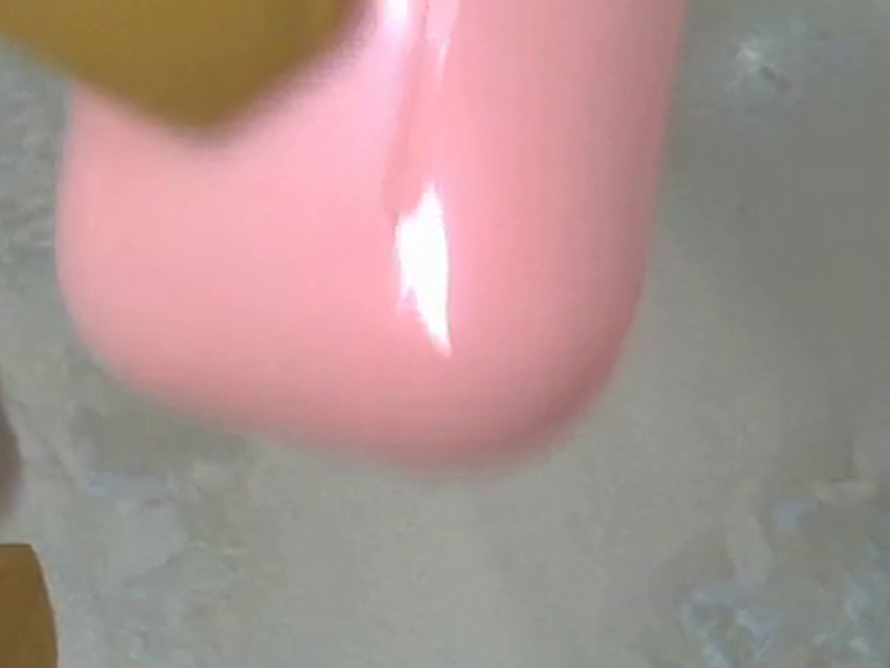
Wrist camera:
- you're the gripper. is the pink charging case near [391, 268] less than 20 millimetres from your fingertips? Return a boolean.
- false
